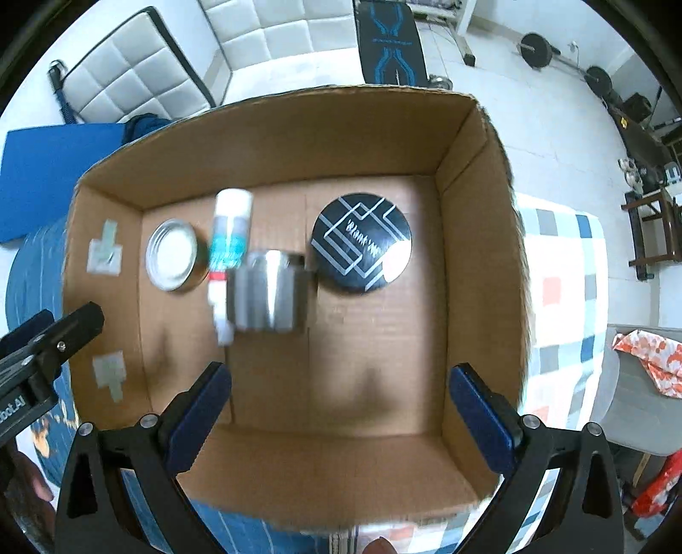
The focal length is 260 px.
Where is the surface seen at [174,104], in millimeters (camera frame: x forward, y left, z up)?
(488, 464, 522)

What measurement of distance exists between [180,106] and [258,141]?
676mm

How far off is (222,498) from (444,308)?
0.724ft

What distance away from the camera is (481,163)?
0.126 metres

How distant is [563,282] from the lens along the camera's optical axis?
199mm

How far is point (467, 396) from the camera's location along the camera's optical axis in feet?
0.274

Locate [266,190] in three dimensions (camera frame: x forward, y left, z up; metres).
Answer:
(0.216, 0.065, 0.088)

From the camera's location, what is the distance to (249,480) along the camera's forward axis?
0.466 feet

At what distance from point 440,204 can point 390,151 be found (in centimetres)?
6.4

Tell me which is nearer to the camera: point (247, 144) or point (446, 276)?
point (247, 144)

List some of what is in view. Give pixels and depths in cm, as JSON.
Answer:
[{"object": "checked cloth", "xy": [559, 298], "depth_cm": 19.9}]

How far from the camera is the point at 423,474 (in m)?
0.147

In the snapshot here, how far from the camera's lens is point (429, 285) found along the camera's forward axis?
0.206 metres

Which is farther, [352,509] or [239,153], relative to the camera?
[239,153]

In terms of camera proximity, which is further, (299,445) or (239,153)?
(299,445)

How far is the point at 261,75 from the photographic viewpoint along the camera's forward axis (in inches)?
21.11

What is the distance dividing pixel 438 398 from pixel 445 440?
0.039 m

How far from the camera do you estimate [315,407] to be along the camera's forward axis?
212mm
